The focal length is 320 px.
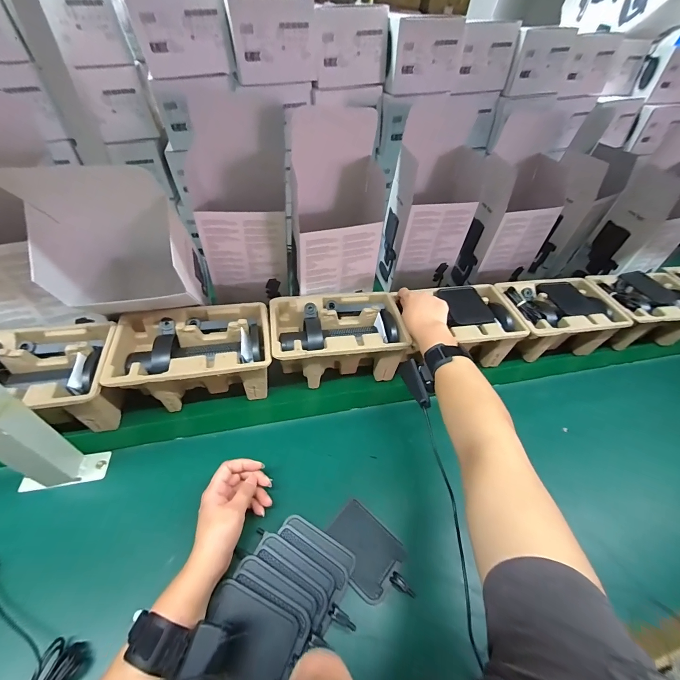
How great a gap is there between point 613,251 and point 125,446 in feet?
3.532

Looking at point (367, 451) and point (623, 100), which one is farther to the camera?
point (623, 100)

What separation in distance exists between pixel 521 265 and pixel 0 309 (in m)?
0.957

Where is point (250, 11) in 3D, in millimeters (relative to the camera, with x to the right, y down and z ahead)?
(-149, -548, 528)

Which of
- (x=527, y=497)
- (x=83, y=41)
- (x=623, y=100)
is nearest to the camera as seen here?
(x=527, y=497)

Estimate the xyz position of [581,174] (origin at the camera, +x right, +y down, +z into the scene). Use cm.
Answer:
(53.2, -36.5, 69.6)

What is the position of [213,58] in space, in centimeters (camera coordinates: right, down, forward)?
(-22.8, -51.0, 57.3)

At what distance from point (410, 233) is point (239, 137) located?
1.242ft

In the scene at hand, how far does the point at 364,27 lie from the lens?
1.974 feet

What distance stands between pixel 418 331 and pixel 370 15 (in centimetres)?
60.7

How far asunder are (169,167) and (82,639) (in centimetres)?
75.9

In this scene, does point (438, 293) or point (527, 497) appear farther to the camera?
point (438, 293)

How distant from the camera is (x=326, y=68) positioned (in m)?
0.625

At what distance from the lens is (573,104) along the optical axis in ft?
2.655

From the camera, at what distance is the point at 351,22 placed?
59.1 cm

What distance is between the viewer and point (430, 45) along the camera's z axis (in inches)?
24.78

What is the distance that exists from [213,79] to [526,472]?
78.6cm

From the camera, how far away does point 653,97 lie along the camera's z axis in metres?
0.870

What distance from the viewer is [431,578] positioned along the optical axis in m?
0.411

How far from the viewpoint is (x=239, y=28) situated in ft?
1.762

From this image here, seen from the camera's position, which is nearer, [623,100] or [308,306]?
[308,306]

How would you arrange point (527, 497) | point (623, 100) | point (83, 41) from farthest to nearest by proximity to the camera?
point (623, 100)
point (83, 41)
point (527, 497)

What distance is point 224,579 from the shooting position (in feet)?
1.171
